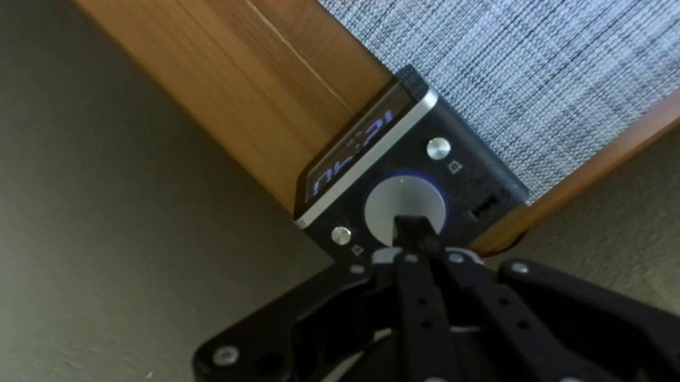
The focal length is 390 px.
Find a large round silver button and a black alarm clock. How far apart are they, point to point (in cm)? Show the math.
Large round silver button: pixel (393, 199), depth ≈ 18.7 cm
Black alarm clock: pixel (461, 197), depth ≈ 18.5 cm
Difference in the image plane ≈ 3.2 cm
Depth difference = 18.7 - 18.5 = 0.2 cm
Straight-line distance = √(difference in the image plane² + depth difference²) = √(3.2² + 0.2²) = 3.2 cm
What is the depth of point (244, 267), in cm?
52.4
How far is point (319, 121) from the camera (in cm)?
24.9
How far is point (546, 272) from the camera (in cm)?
11.7
